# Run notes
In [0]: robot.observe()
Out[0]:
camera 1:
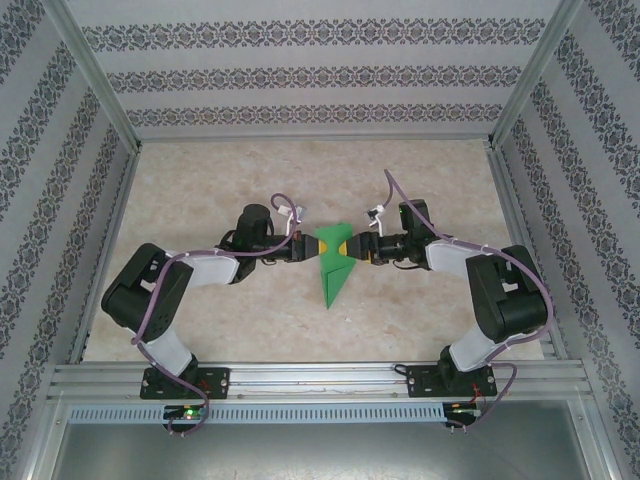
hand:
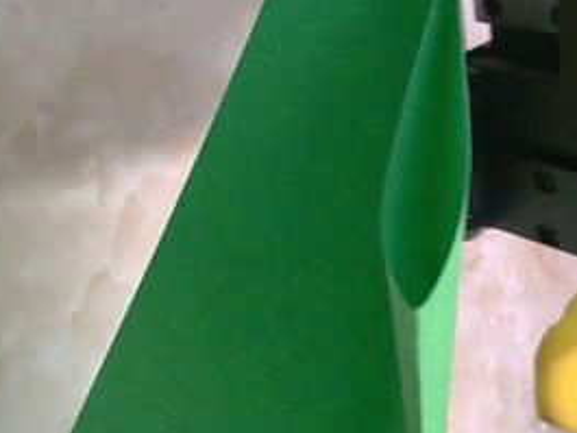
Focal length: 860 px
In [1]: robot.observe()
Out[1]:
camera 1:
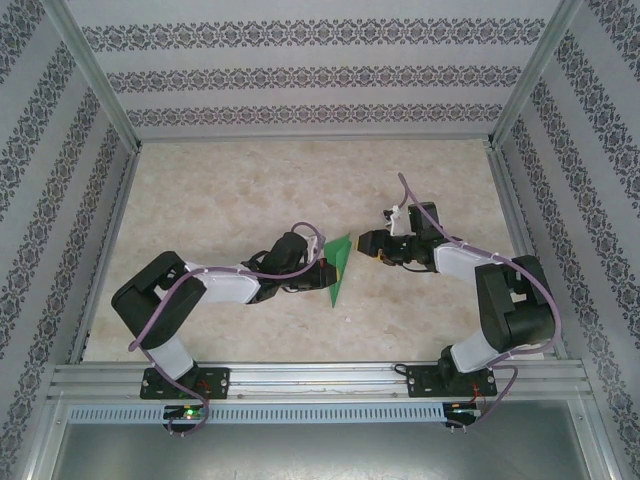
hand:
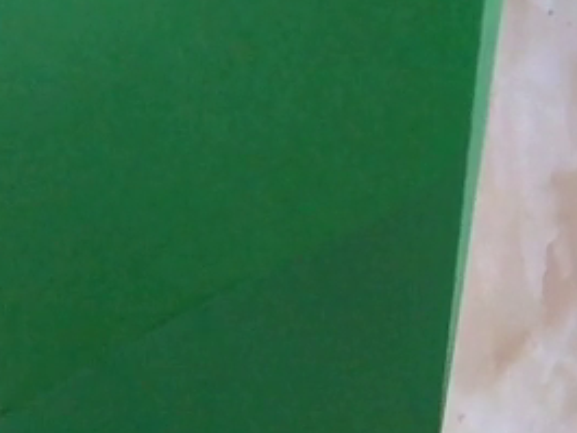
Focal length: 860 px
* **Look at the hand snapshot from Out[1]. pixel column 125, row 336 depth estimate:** 4 in.
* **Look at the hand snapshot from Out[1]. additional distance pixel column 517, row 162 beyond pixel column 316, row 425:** 4 in.
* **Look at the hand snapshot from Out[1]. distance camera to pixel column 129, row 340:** 4 in.
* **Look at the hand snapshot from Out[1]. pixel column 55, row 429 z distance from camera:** 4 in.
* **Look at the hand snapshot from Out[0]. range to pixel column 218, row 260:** 4 in.
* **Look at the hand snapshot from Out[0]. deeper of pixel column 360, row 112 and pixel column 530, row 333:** Pixel column 530, row 333.
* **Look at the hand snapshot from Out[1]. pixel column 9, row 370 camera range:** 4 in.
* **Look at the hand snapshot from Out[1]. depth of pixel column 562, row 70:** 8 in.
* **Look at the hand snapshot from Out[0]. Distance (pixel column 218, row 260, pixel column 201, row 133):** 7 in.
